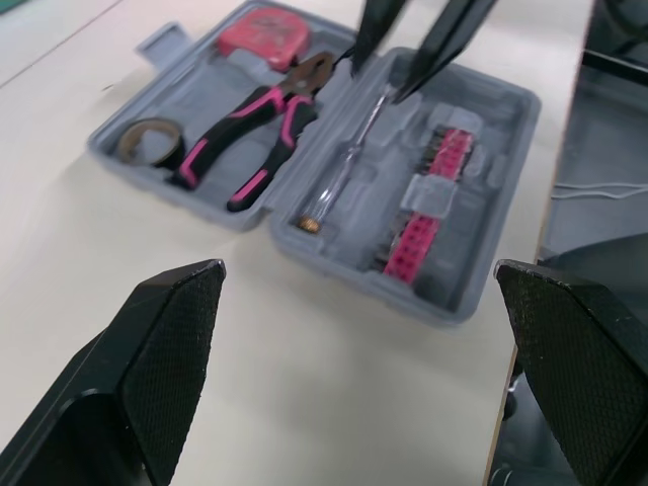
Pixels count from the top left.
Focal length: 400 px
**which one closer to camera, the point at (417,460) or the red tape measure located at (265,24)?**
the point at (417,460)

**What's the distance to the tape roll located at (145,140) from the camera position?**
258 millimeters

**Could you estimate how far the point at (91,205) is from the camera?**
239 millimeters

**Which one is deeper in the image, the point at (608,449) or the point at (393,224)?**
the point at (393,224)

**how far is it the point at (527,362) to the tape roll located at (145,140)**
252 millimeters

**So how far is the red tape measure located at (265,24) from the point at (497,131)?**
193 millimeters

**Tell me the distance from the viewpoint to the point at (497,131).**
280 millimeters

